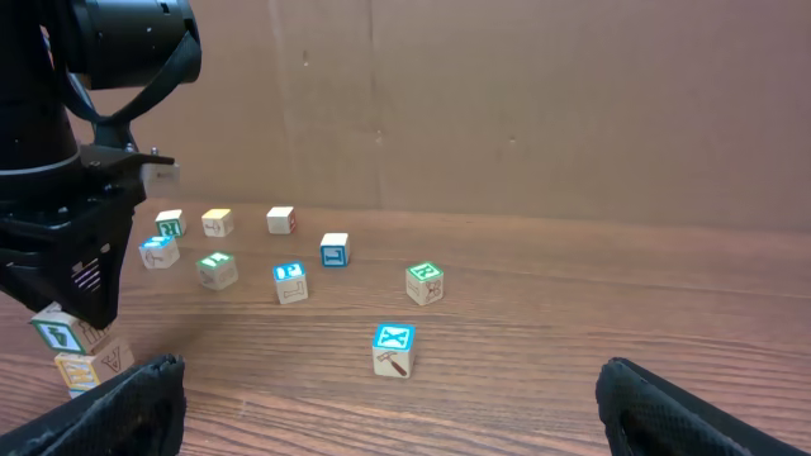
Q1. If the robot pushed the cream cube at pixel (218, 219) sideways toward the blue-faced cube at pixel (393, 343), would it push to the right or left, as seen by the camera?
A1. Right.

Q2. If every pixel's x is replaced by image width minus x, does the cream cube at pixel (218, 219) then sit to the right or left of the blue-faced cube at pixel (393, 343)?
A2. Right.

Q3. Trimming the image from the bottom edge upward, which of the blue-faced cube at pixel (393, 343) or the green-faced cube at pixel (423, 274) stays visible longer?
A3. The green-faced cube.

